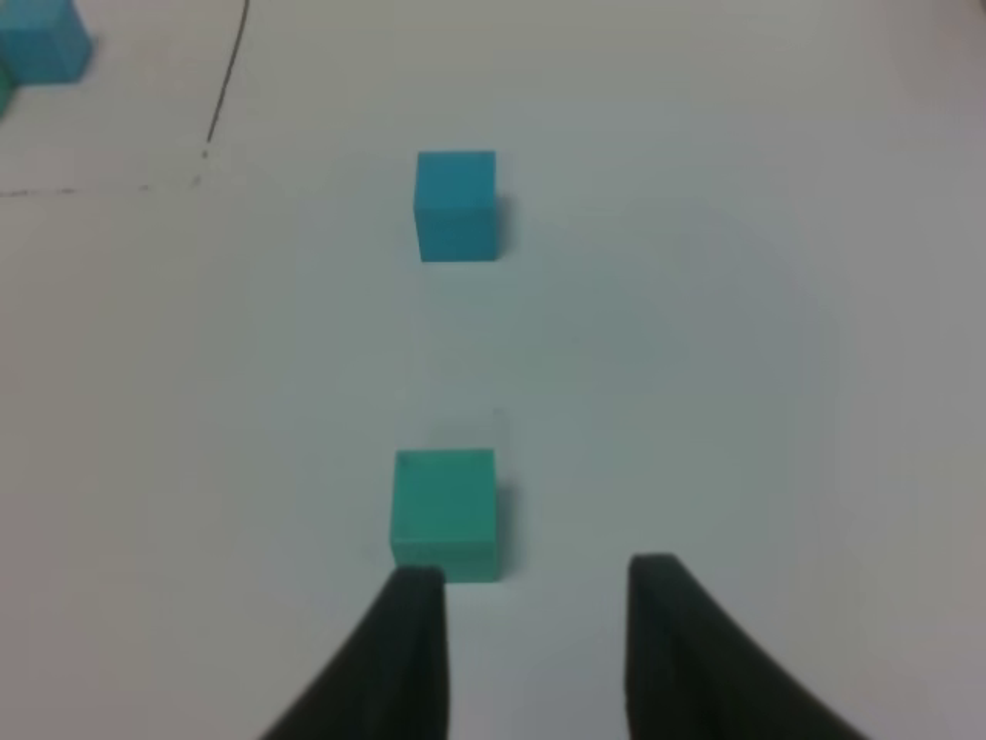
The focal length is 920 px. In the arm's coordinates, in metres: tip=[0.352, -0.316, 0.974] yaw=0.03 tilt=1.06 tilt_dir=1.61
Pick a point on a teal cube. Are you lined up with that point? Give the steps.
Teal cube: at (446, 514)
Where the gripper would land if lowered vertically: below the image
Gap right in the image ≈ -0.025 m
Gap up in the image ≈ 0.127 m
Image right, in the arm's axes = (cos(yaw), sin(yaw)) = (cos(0.03), sin(0.03)) = (1.000, 0.030)
Image up, in the arm's axes = (-sin(yaw), cos(yaw)) = (-0.030, 1.000)
Move = gap right · image right + gap up · image up = -0.025 · (1.000, 0.030) + 0.127 · (-0.030, 1.000) = (-0.029, 0.126) m
Target = tip + move = (0.352, -0.316) + (-0.029, 0.126) = (0.323, -0.190) m
Distance to move = √((-0.029)² + 0.126²) = 0.129 m
Lined up (within 0.02 m)? 0.129 ≥ 0.02, so no
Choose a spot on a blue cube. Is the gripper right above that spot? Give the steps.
Blue cube: at (455, 202)
Where the gripper would land if lowered vertically: below the image
Gap right in the image ≈ -0.023 m
Gap up in the image ≈ 0.297 m
Image right, in the arm's axes = (cos(yaw), sin(yaw)) = (cos(0.03), sin(0.03)) = (1.000, 0.030)
Image up, in the arm's axes = (-sin(yaw), cos(yaw)) = (-0.030, 1.000)
Move = gap right · image right + gap up · image up = -0.023 · (1.000, 0.030) + 0.297 · (-0.030, 1.000) = (-0.032, 0.296) m
Target = tip + move = (0.352, -0.316) + (-0.032, 0.296) = (0.320, -0.020) m
Distance to move = √((-0.032)² + 0.296²) = 0.298 m
Lined up (within 0.02 m)? 0.298 ≥ 0.02, so no
